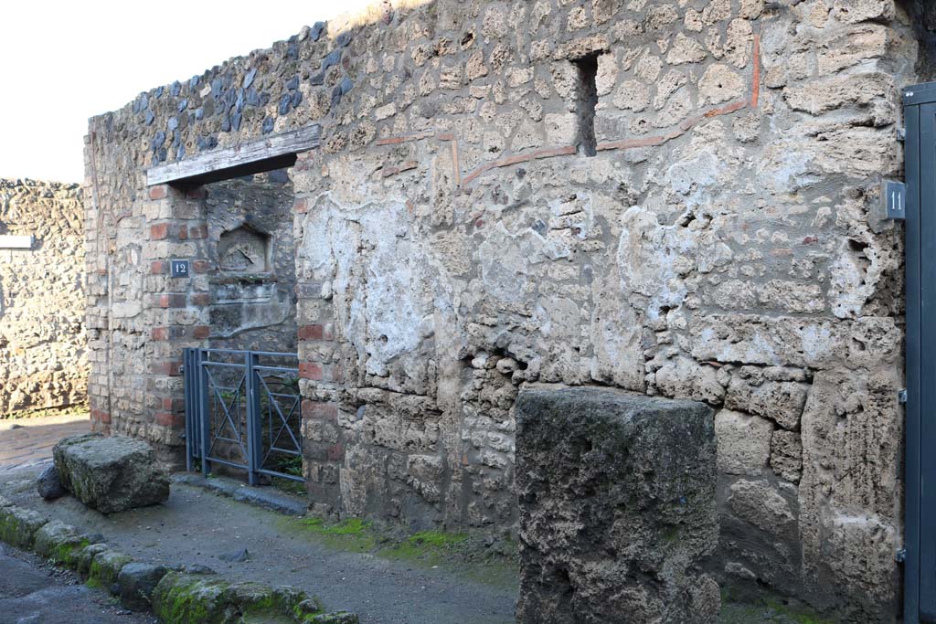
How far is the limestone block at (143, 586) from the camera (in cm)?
401.6
